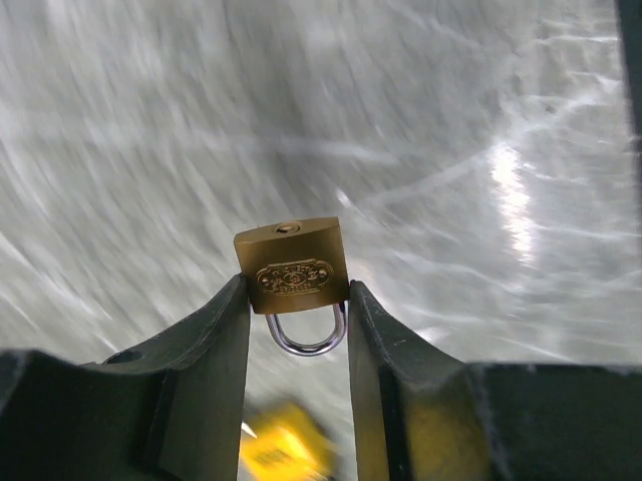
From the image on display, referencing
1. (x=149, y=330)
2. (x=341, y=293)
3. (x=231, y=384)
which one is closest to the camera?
(x=231, y=384)

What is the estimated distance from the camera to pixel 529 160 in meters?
0.185

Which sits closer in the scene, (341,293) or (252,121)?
(341,293)

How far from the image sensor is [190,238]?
22.4 cm

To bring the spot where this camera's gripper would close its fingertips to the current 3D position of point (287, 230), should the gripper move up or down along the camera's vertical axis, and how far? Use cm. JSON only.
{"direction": "up", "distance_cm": 2.2}

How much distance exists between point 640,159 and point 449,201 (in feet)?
0.282

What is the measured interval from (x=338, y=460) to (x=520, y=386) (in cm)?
25.1

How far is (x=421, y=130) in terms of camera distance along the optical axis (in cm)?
18.9

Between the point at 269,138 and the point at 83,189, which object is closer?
the point at 269,138

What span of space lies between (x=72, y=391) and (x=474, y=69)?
193 millimetres

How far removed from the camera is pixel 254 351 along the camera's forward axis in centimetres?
23.9

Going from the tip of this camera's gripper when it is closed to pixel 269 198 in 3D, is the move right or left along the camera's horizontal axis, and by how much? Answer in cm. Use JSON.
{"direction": "left", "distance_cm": 2.1}

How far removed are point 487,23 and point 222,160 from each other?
0.142 meters

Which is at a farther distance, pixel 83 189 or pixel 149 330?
pixel 149 330

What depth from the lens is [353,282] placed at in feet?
0.461

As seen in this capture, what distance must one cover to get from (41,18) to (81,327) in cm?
18.0

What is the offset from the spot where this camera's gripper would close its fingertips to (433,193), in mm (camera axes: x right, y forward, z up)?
(63, 47, 42)

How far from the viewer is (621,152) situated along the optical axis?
7.01 inches

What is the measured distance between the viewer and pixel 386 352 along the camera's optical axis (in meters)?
0.081

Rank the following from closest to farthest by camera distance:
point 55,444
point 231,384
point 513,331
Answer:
point 55,444 < point 231,384 < point 513,331

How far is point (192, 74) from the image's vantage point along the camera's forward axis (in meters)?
0.198

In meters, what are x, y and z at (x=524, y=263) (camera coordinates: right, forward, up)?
(0.104, 0.199, -0.010)

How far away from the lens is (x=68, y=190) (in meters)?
0.228

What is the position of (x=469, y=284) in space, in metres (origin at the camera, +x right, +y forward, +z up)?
(0.079, 0.206, -0.022)

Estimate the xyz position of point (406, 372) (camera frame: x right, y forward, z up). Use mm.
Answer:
(15, 66, -22)

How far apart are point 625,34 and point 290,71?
5.78 inches

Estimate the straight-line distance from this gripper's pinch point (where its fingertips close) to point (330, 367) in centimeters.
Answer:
10.2
